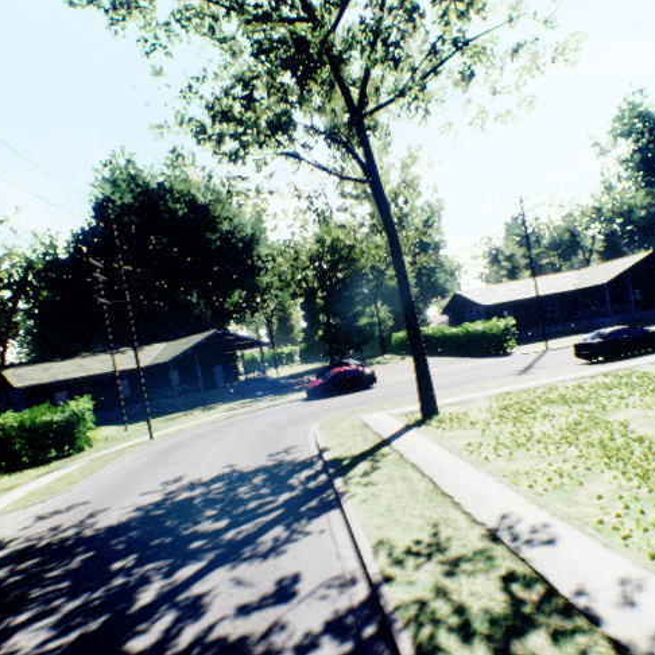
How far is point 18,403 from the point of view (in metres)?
36.3

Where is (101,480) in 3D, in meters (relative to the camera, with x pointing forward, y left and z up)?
(16.06, 8.51, -5.80)

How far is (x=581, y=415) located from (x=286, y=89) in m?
14.5

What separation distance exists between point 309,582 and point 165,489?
8246 mm

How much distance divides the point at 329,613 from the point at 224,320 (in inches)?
2395

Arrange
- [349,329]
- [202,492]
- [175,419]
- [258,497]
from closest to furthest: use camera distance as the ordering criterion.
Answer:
[258,497], [202,492], [175,419], [349,329]

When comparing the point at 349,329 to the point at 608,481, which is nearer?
the point at 608,481

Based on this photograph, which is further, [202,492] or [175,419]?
[175,419]

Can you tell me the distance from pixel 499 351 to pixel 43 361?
4004 cm

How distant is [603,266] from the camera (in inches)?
1852

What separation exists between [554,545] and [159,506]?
9.83m

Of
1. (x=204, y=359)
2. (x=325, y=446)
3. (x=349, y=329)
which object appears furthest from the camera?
(x=349, y=329)

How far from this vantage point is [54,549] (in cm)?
988

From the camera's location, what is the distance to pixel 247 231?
67.1m

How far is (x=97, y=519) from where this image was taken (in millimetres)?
11475

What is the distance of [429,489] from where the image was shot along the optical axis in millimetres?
9165

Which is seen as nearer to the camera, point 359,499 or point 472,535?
point 472,535

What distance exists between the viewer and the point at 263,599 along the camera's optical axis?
20.8ft

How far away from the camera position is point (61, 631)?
21.1 ft

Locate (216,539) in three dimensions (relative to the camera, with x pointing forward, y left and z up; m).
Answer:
(8.81, 2.32, -4.44)

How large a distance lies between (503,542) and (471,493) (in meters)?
2.05

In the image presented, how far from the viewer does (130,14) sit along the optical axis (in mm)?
14918

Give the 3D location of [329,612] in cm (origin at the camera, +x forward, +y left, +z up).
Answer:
(575, -2, -392)
